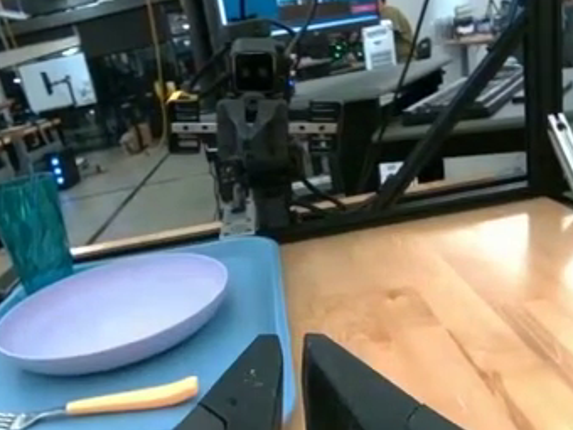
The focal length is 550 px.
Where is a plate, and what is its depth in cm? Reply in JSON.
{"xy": [120, 311], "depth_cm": 62.5}
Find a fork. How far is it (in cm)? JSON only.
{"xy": [4, 422], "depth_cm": 46.2}
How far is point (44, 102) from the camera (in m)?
5.18
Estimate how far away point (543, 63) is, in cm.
66.3
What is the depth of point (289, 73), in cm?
58.3
